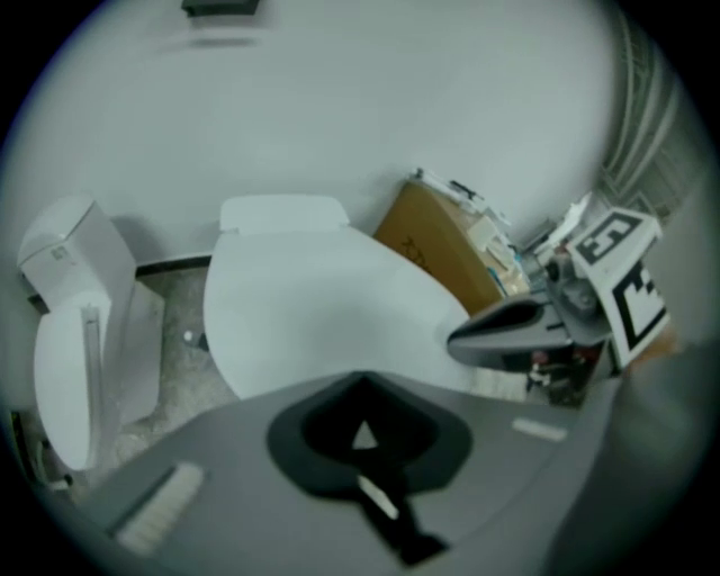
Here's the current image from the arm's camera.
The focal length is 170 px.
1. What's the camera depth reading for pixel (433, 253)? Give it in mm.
658 millimeters
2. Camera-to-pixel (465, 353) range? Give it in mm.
123 millimeters
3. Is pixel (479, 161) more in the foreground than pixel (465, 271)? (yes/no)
no
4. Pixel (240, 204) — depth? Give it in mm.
401 millimeters
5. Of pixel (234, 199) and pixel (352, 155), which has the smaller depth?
pixel (234, 199)
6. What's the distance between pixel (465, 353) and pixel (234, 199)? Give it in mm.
626 millimeters
